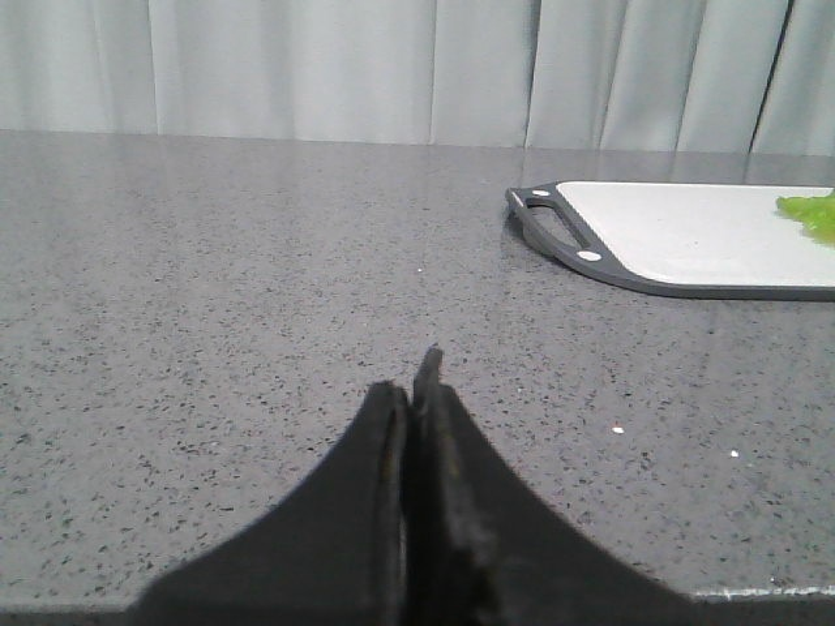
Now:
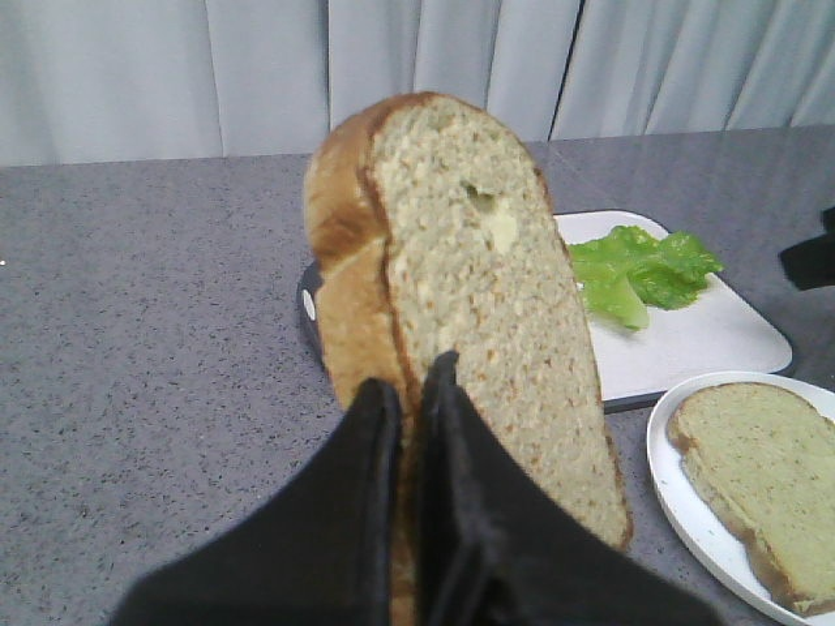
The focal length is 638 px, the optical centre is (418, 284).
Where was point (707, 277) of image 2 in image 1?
out of view
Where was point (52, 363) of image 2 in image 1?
[291, 223]
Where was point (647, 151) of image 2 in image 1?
out of view
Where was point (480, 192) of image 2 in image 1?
out of view
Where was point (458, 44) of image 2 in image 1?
[659, 50]
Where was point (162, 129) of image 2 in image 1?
[382, 116]
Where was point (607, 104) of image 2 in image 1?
[814, 122]
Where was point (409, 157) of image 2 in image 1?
out of view
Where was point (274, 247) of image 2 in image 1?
[478, 187]
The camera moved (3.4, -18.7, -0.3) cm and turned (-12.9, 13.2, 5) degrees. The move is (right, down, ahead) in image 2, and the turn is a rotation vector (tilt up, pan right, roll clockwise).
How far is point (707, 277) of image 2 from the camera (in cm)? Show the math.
Same point in image 1: out of view, so can't triangulate
Depth by eye ≈ 56.4 cm
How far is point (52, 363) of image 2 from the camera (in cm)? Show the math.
Same point in image 1: (291, 223)
Lens distortion: small
With the camera's turn undone = (291, 223) rotated by (12.9, -13.2, -5) degrees = (104, 81)
Disparity in y = 81 − 363 = -282 px
Pixels from centre = 81 − 284 = -203 px
Depth = (focal length × move down − pixels from centre × move ahead) ÷ disparity = (638 × (-18.7) − (-203) × (-0.3)) ÷ (-282) = (-11930.6 − 60.9) ÷ (-282) = -11991.5 ÷ (-282) = 42.5 cm
